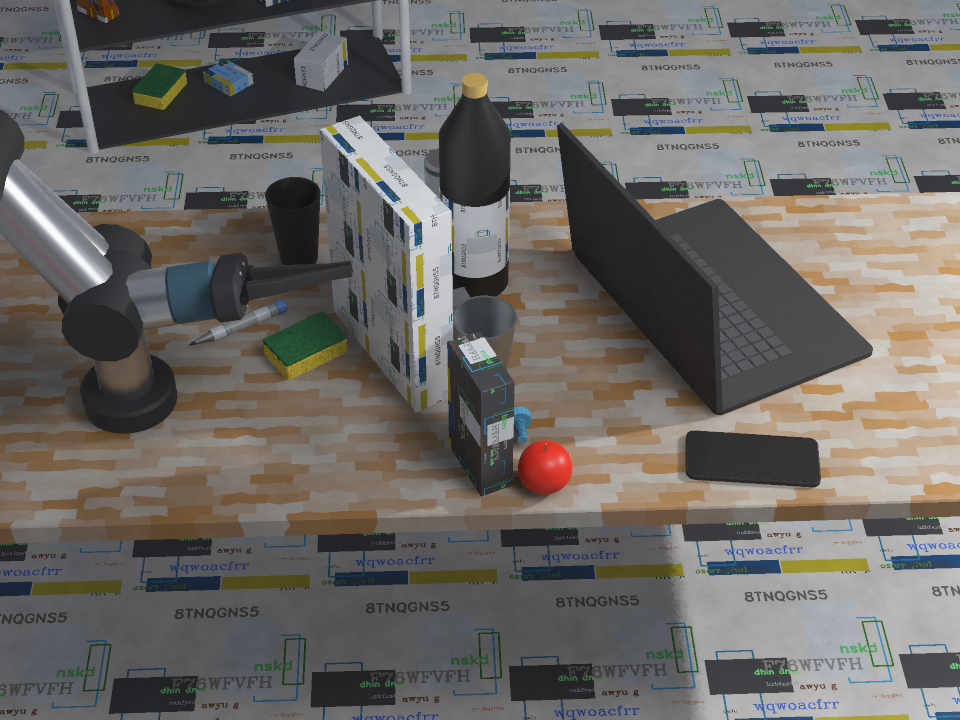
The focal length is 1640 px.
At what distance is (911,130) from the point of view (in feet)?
11.57

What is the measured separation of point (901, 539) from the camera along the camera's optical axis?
269.8cm

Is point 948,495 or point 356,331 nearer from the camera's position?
point 948,495

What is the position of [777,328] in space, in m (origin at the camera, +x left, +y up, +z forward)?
(-0.376, 0.040, 2.076)

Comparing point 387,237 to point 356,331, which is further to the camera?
point 356,331

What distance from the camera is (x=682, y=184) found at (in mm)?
3388

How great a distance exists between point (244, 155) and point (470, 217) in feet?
5.00

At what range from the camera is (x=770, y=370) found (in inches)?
79.55

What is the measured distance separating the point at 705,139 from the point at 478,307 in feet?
5.34

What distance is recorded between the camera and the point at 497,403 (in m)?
1.79

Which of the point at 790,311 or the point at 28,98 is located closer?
the point at 790,311

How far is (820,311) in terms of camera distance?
2099 millimetres

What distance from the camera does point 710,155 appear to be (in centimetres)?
346.1

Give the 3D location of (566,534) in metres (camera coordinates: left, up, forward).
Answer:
(-0.142, -0.287, 2.705)

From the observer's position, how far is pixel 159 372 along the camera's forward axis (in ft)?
6.51

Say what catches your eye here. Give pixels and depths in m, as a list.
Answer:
- bolt (521,423): 1.944 m

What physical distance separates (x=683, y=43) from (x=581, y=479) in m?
2.09

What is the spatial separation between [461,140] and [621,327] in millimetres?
325
